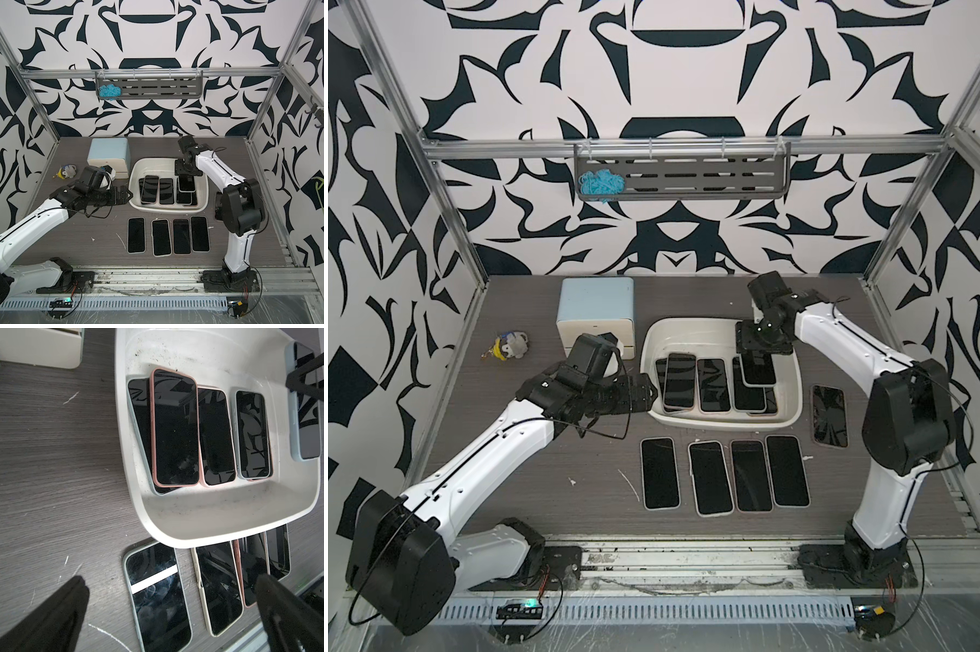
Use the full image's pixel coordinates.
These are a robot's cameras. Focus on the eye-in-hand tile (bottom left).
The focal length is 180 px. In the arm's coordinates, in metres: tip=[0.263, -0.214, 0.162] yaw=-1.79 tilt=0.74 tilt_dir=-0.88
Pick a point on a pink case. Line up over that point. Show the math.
Pink case: pixel (174, 426)
Going straight down, the gripper lands at: (110, 539)
Offset right in the image ≈ 0.077 m
Offset up in the image ≈ 0.139 m
Image right, in the arm's axes = (cos(yaw), sin(yaw)) = (cos(-1.79), sin(-1.79)) = (-0.217, -0.976)
Image up, in the arm's axes = (-sin(yaw), cos(yaw)) = (0.976, -0.217)
Move = offset right · image right + offset up · image up = 0.077 · (-0.217, -0.976) + 0.139 · (0.976, -0.217) = (0.119, -0.105) m
New position = tip + move = (0.263, -0.214) + (0.119, -0.105) = (0.382, -0.319) m
Length of the move = √(0.119² + (-0.105)²) = 0.159 m
Lined up before moving (within 0.02 m)? 0.159 ≥ 0.02, so no
